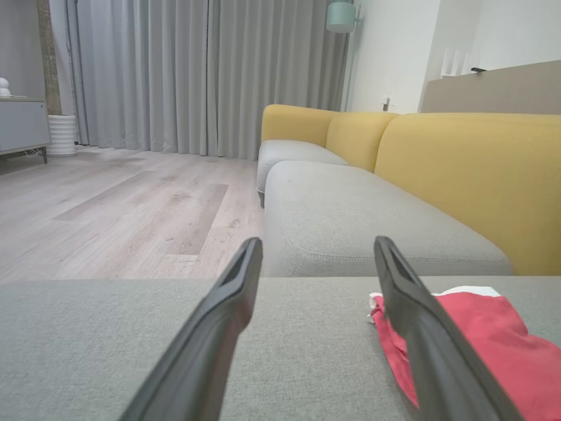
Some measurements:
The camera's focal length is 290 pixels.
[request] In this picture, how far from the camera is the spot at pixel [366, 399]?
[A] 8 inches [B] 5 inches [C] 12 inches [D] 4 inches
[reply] [A] 8 inches
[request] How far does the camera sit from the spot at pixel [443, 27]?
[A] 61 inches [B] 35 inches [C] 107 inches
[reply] [A] 61 inches
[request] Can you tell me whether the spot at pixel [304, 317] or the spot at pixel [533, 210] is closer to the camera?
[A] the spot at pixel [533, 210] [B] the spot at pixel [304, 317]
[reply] [B] the spot at pixel [304, 317]
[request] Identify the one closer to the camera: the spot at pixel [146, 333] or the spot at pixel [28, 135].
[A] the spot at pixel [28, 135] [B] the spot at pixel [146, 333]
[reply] [B] the spot at pixel [146, 333]
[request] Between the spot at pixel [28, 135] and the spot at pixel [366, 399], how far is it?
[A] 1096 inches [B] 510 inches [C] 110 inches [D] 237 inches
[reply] [C] 110 inches
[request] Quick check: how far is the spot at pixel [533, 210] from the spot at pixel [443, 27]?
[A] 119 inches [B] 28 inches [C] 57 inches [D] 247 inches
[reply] [C] 57 inches
